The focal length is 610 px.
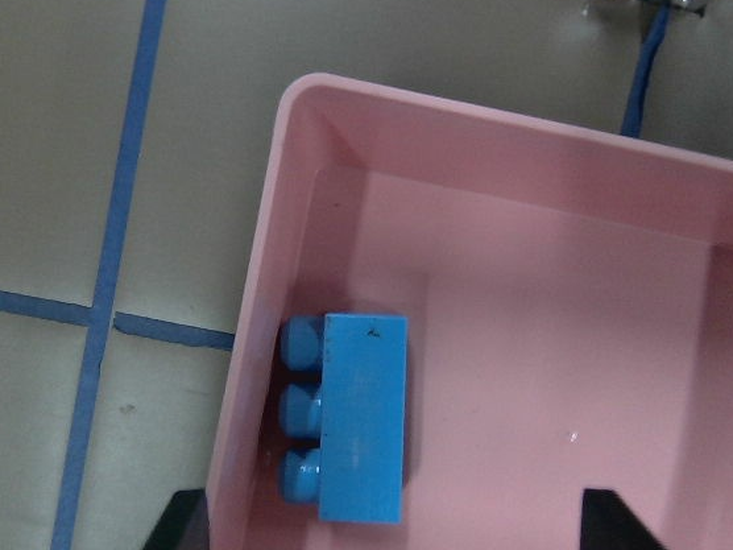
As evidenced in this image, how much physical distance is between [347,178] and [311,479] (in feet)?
0.473

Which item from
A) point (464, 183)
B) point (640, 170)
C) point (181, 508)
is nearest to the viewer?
point (181, 508)

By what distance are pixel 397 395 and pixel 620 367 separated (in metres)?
0.122

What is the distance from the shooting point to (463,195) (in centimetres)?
30.9

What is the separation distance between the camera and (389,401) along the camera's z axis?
27.5cm

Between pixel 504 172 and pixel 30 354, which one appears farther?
pixel 30 354

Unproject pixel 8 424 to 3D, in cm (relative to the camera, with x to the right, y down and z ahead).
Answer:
(-18.0, 7.5, 30.2)

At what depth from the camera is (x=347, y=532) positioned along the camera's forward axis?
1.010 ft

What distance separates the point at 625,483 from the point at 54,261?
0.310 m

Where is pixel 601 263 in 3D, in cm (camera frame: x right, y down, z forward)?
(11.9, -0.6, 31.3)

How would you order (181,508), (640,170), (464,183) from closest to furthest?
(181,508) → (640,170) → (464,183)

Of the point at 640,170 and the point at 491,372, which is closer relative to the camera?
the point at 640,170

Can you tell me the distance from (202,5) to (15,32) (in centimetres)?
9.3

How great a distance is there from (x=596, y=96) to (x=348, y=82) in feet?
0.548

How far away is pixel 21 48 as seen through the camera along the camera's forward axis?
0.298 metres

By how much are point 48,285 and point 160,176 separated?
7.8cm

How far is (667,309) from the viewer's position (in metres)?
0.316

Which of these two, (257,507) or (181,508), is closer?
(181,508)

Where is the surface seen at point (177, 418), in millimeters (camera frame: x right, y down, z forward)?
(-96, 73, 306)

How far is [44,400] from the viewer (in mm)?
302

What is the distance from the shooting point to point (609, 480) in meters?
0.315

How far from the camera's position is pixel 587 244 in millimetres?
313

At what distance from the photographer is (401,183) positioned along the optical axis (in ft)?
1.007
